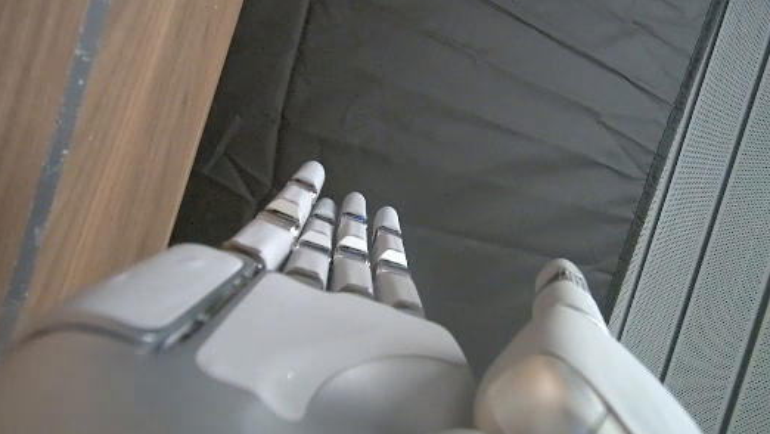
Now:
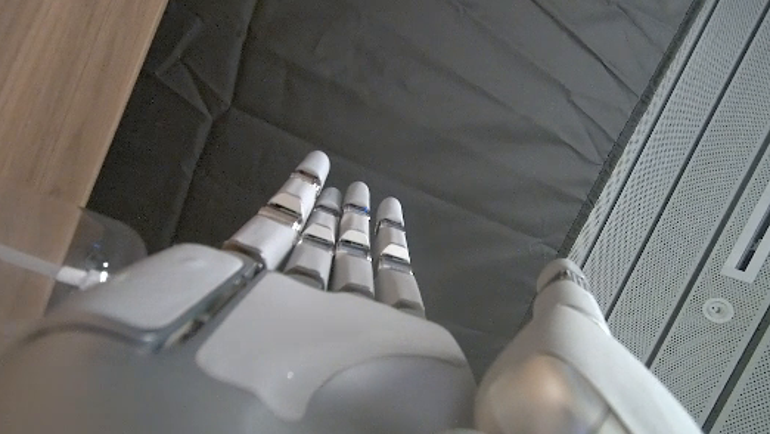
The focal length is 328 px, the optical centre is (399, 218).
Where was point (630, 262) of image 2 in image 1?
[691, 272]
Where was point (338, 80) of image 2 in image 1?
[367, 145]
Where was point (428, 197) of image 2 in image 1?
[468, 241]
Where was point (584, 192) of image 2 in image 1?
[631, 210]
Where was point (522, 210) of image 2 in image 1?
[568, 239]
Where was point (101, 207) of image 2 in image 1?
hidden
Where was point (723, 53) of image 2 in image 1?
[754, 44]
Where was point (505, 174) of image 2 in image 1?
[544, 206]
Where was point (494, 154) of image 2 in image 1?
[530, 188]
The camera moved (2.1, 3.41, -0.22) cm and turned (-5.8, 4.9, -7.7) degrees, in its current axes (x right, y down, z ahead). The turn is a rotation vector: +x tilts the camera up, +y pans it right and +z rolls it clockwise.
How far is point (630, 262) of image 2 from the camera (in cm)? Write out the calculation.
Same point in image 1: (691, 272)
Lens distortion: small
With the camera's turn undone = (691, 272) rotated by (5.8, -4.9, 7.7) degrees = (633, 270)
Shift in y = 270 − 262 = 8 px, too small to triangulate
Depth ≈ 108.5 cm
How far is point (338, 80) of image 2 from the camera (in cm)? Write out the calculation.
Same point in image 1: (367, 145)
Lens distortion: small, but non-square pixels can throw off triangulation
Depth ≈ 59.8 cm
